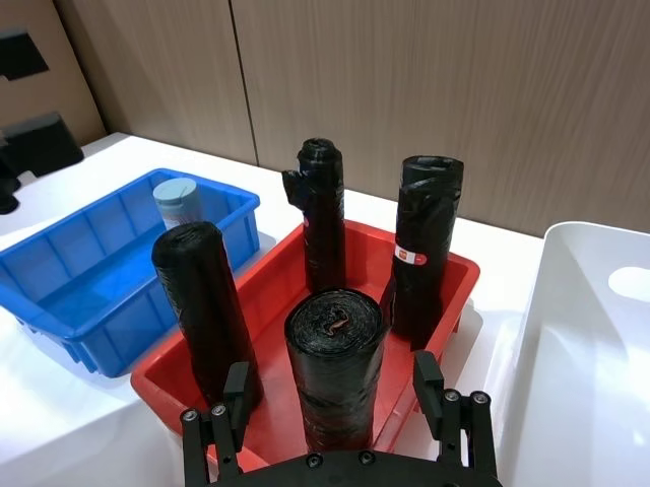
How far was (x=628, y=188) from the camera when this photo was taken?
0.41m

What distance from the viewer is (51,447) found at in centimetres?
31.1

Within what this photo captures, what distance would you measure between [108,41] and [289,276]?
0.59 metres

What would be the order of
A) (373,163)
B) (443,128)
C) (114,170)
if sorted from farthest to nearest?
(114,170)
(373,163)
(443,128)

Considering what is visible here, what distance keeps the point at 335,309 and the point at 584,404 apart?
259mm

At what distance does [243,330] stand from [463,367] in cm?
19.7

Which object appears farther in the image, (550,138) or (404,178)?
(550,138)

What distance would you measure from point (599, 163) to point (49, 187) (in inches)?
30.71

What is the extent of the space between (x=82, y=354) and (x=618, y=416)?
1.428 ft

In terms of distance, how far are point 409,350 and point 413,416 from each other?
0.06 metres

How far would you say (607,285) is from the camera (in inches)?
12.82

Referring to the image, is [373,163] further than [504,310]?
Yes

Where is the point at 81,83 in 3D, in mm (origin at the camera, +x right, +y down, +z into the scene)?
(-467, -311, 767)

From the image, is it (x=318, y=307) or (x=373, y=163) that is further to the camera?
(x=373, y=163)

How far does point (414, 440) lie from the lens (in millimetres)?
304

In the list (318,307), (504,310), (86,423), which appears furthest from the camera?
(504,310)

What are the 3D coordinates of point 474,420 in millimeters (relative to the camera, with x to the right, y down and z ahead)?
(51, 59, 133)

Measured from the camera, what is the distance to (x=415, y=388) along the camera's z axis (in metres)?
0.15

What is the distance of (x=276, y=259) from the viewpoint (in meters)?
0.38

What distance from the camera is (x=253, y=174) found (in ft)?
2.17

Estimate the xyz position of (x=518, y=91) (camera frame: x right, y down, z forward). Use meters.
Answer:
(0.204, -0.159, 0.413)

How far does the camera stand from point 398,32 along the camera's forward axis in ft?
1.45

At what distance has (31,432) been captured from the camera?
0.32 metres
